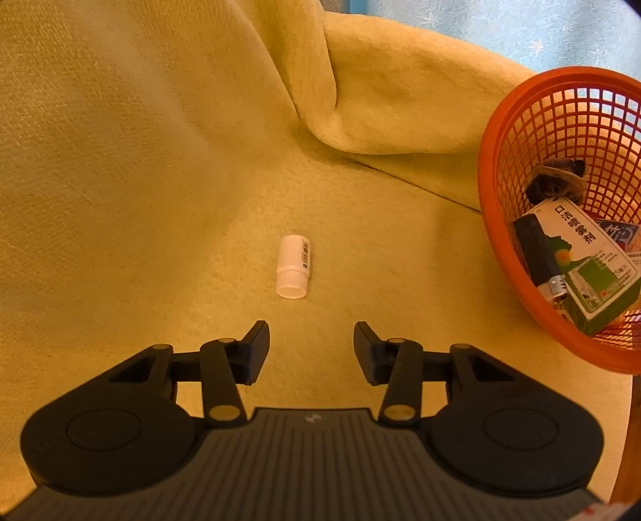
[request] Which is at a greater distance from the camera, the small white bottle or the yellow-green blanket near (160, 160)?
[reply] The small white bottle sits farther back.
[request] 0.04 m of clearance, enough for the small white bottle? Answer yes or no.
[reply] yes
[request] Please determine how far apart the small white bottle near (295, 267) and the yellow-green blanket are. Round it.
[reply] ~0.13 m
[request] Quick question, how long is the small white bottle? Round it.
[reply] 0.05 m.
